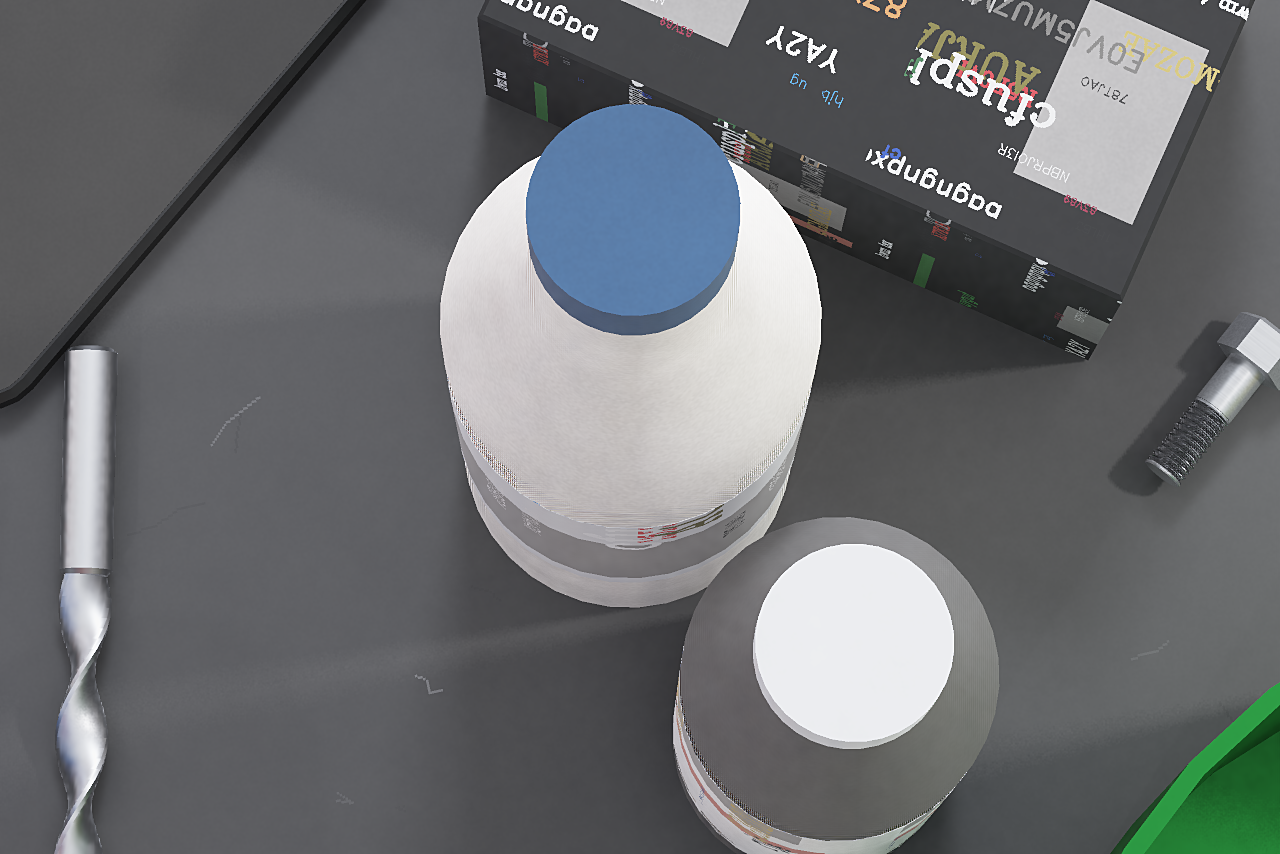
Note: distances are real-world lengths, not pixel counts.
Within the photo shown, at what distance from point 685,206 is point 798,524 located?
0.397ft

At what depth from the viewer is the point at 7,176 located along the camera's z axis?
0.95 m

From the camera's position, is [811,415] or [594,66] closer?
[594,66]

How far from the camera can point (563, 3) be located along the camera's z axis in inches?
35.14

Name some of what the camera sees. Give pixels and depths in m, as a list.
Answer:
- bolt (1221,395): 0.939 m

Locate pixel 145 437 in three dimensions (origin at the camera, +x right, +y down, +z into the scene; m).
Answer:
(-0.091, 0.002, 0.947)

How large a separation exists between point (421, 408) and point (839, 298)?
0.261ft

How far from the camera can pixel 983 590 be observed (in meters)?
0.94

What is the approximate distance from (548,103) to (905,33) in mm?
78

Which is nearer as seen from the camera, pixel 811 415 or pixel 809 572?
pixel 809 572

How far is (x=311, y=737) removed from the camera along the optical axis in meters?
0.94

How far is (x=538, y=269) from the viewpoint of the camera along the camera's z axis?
0.73 m

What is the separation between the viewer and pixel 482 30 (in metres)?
0.90

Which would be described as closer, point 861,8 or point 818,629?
point 818,629

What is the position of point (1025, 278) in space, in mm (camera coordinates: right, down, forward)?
(67, -26, 903)

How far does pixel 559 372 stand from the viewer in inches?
30.49

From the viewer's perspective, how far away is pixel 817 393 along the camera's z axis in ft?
3.11

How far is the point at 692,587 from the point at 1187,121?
12.5 cm
